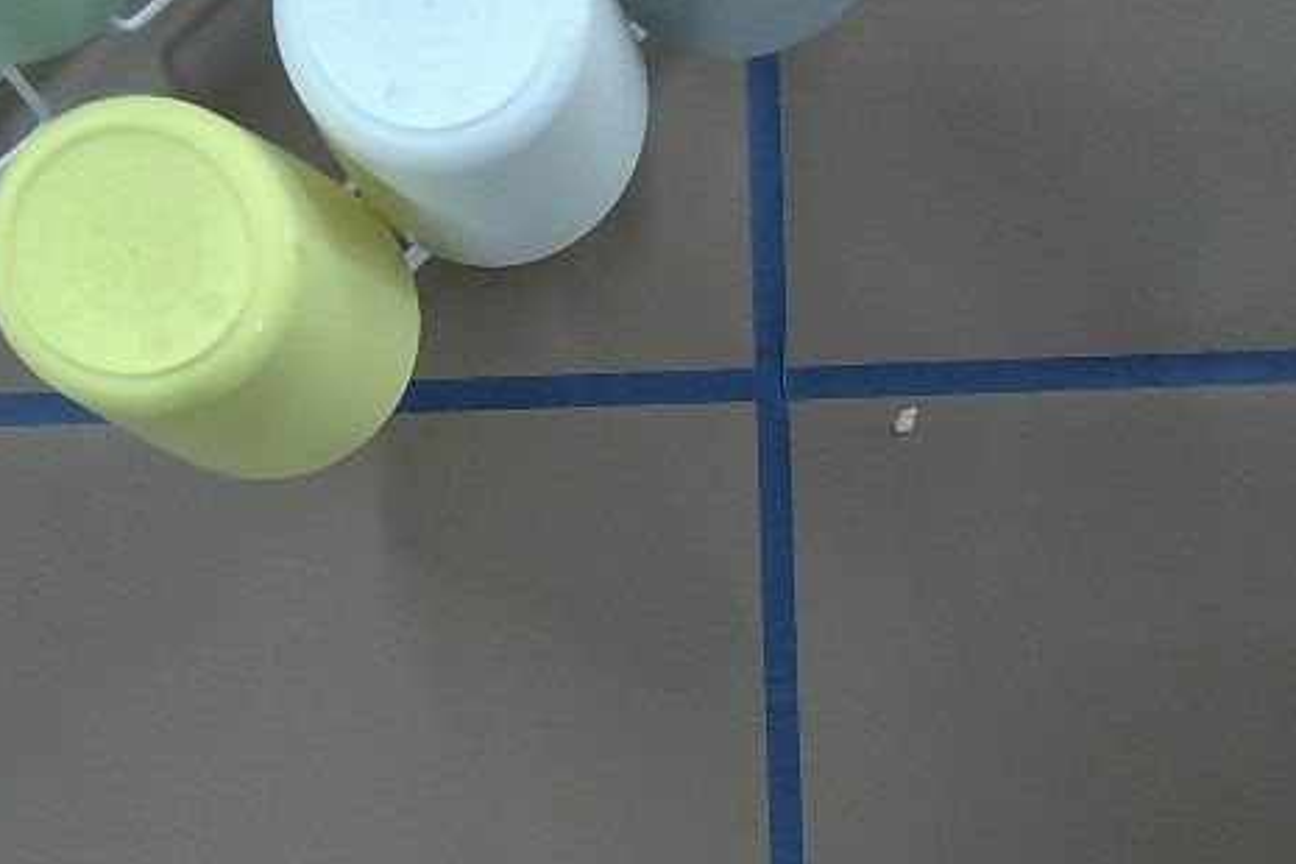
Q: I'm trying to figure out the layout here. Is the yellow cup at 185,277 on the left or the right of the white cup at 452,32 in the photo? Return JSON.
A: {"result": "left"}
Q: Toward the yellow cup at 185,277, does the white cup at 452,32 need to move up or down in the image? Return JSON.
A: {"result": "down"}
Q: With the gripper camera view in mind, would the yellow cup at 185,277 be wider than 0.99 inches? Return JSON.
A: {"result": true}
